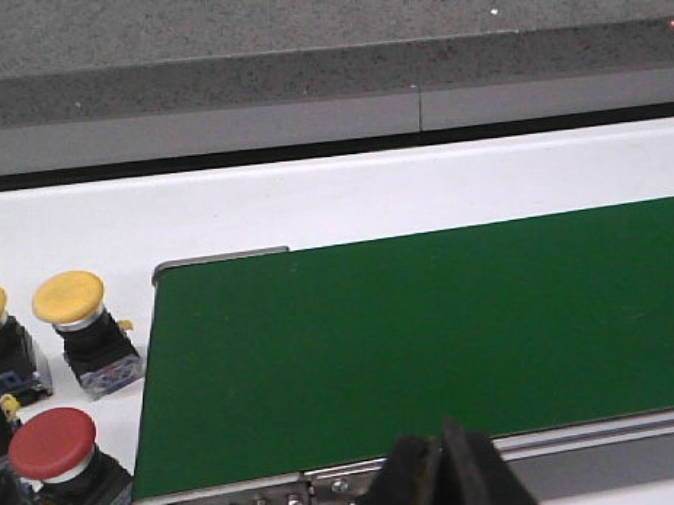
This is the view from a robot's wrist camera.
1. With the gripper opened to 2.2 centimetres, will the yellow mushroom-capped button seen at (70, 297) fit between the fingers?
No
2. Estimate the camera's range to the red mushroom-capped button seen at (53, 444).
I'd say 33.6 centimetres.
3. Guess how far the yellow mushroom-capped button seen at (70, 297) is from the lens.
Roughly 40.0 centimetres.
